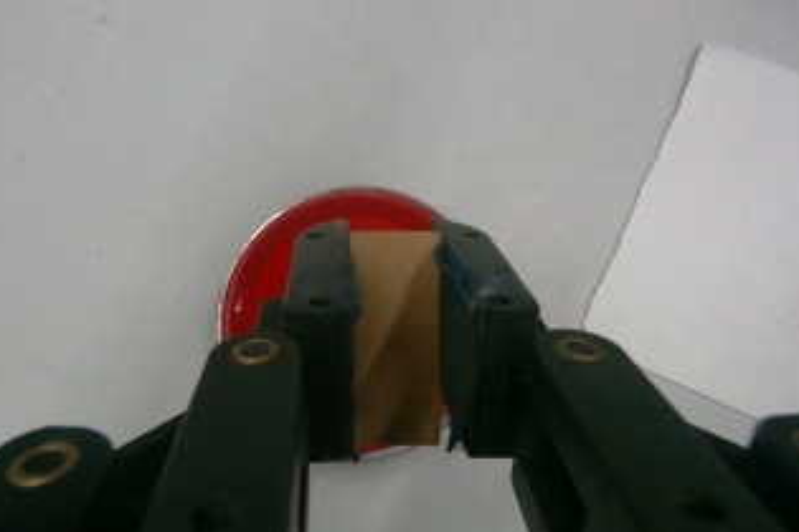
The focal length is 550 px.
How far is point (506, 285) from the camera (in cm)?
8.2
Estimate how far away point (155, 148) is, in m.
0.188
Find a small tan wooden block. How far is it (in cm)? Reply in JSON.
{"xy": [394, 330], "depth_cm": 9.5}
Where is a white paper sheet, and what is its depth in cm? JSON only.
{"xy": [747, 300], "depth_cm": 15.9}
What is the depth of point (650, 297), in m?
0.162
